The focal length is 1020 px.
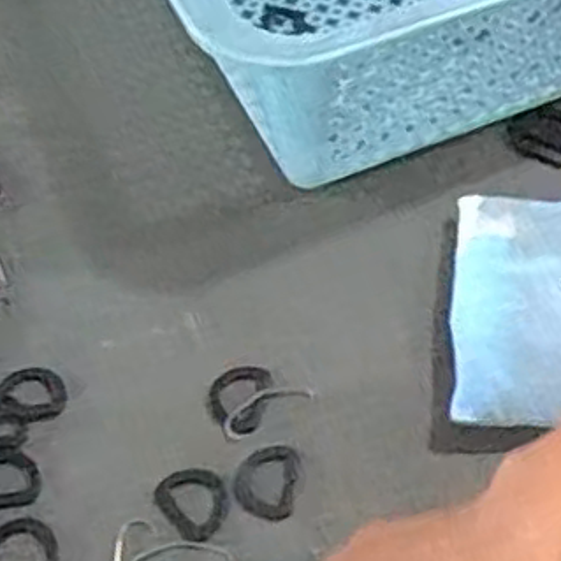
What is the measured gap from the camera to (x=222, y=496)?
0.408 m

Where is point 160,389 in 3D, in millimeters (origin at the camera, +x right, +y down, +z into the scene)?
(-51, 46, 439)

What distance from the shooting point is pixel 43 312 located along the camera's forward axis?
0.464 m

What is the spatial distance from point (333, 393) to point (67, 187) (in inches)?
6.92

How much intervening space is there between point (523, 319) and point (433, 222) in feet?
0.252

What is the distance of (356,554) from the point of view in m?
0.319

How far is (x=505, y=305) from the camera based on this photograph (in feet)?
1.395

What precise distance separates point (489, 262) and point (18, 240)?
0.220m

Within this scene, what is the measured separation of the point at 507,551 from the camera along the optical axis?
0.913ft

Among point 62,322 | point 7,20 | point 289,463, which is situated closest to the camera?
point 289,463

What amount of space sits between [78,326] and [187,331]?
48mm

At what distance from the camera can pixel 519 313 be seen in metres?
0.421

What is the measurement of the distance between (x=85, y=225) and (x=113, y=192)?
2.4 cm

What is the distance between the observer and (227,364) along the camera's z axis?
443 millimetres

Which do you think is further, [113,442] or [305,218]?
[305,218]

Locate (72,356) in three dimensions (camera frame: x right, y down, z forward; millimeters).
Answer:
(-90, 32, 449)

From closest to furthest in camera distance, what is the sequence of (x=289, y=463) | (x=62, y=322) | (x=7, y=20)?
1. (x=289, y=463)
2. (x=62, y=322)
3. (x=7, y=20)

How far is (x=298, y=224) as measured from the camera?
488 mm

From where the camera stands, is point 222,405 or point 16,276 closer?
point 222,405

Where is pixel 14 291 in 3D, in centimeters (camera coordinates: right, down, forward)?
(-12.0, 0.5, 47.0)

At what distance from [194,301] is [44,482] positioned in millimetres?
102

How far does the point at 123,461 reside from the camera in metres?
0.419

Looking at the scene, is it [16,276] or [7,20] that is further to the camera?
[7,20]
